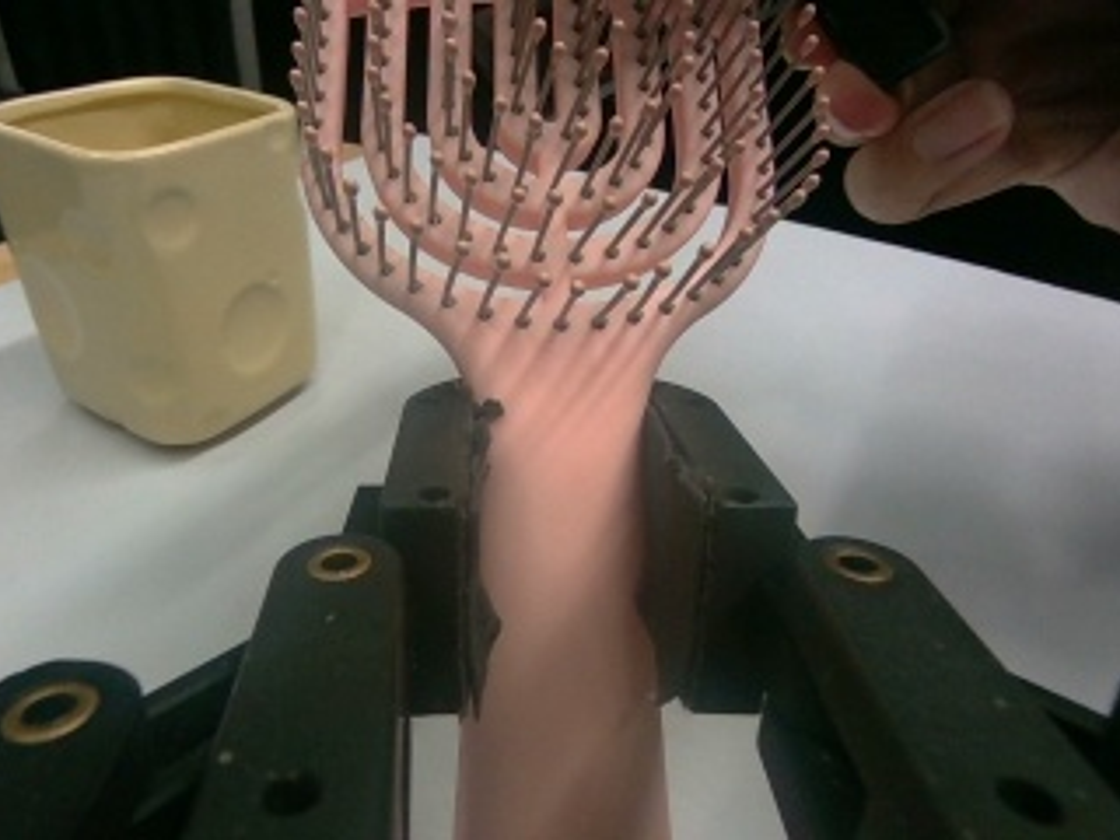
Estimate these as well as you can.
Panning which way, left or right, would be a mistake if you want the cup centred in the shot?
right
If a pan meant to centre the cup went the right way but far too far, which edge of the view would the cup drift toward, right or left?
right
